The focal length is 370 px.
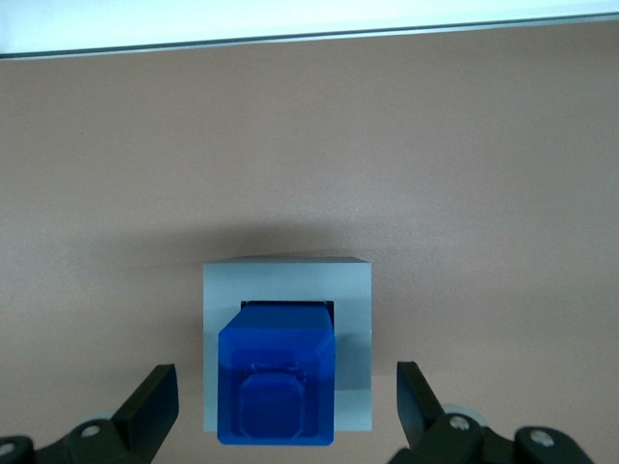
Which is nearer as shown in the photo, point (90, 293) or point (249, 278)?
point (249, 278)

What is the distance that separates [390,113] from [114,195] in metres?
0.217

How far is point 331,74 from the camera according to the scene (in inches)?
11.23

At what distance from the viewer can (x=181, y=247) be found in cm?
27.7

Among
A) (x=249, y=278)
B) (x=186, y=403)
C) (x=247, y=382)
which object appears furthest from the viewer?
(x=186, y=403)

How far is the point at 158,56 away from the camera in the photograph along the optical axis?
285mm

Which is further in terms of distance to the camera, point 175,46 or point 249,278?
point 175,46

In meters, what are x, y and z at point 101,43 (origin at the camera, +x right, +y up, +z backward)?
(-0.167, 0.148, -0.290)

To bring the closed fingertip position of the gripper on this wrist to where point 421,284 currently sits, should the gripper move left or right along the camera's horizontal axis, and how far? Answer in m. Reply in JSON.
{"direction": "right", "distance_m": 0.090}

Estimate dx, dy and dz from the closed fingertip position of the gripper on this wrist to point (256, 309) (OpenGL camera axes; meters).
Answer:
(-0.017, 0.017, -0.022)

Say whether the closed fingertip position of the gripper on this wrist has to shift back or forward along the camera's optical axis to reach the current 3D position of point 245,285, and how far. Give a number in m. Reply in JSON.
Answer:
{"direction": "forward", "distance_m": 0.045}

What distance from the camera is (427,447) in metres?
0.085

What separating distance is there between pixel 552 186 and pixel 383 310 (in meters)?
0.161

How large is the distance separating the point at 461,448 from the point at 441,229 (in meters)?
0.211

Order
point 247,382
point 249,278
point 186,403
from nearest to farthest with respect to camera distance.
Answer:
1. point 247,382
2. point 249,278
3. point 186,403

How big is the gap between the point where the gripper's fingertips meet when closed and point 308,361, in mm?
20

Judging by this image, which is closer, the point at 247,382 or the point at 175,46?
the point at 247,382

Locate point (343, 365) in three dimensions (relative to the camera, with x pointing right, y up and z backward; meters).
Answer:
(0.016, -0.070, -0.196)

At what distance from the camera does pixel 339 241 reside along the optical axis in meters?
0.279

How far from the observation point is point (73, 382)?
0.271 m

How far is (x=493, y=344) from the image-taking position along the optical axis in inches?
10.85

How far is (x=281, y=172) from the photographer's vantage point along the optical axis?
281mm

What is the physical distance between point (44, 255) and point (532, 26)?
41.3 centimetres

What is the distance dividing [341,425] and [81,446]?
13.7cm

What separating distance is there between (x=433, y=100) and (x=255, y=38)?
0.147 metres

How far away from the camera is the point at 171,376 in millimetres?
134

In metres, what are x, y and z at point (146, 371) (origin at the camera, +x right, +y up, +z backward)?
(-0.123, -0.103, -0.272)
